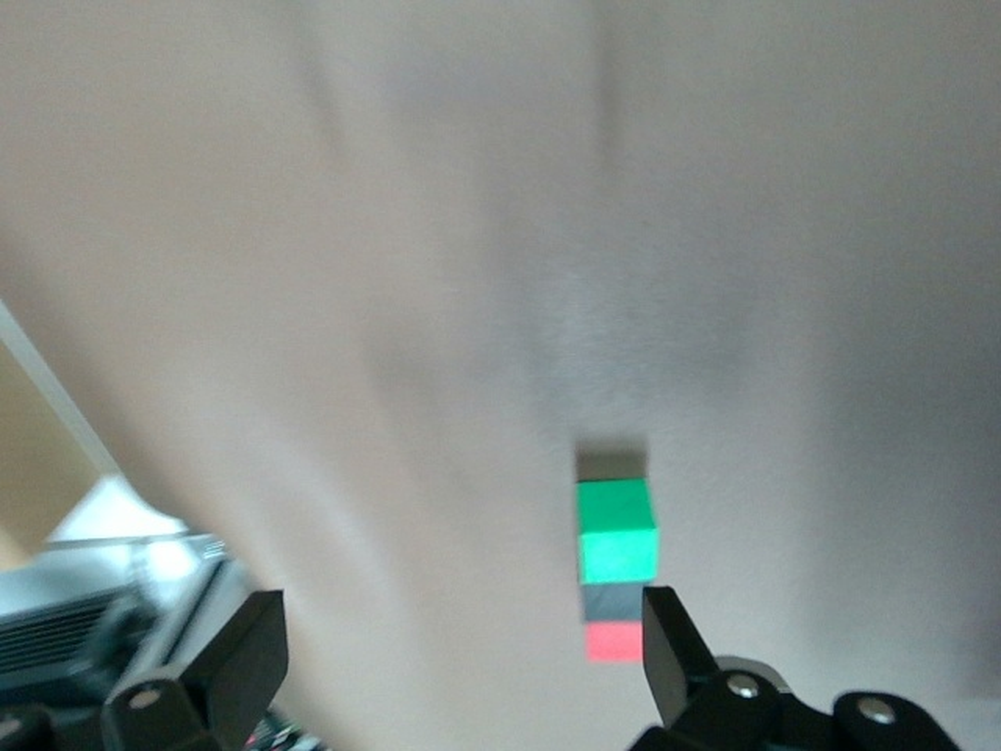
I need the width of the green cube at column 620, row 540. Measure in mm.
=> 36mm
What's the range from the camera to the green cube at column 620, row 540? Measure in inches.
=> 11.0in
